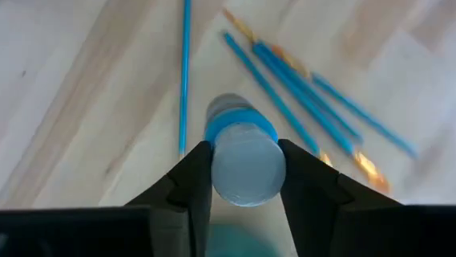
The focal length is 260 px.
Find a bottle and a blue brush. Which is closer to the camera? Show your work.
Bottle: pixel (248, 160), depth ≈ 8.9 cm
Blue brush: pixel (263, 83), depth ≈ 21.5 cm
Depths: 8.9 < 21.5
Closer to the camera: bottle
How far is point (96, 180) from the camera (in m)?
0.212
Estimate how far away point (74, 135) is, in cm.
20.5
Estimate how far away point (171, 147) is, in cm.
21.5
